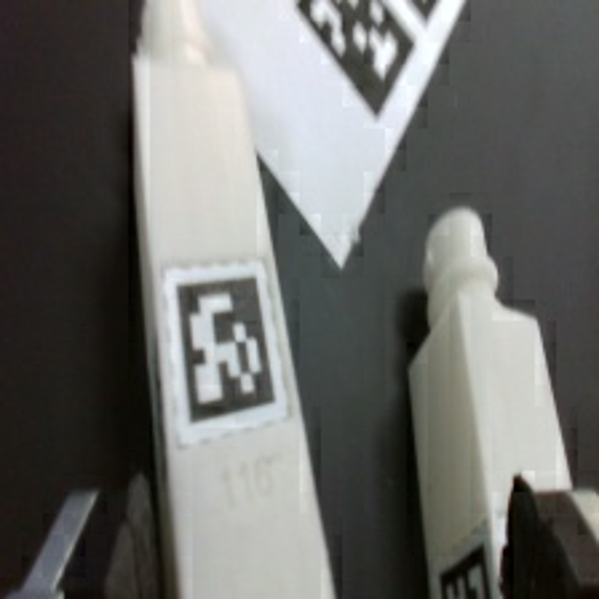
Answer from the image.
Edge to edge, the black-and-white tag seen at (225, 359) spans 2.4 centimetres.
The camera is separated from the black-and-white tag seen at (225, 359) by 9.7 centimetres.
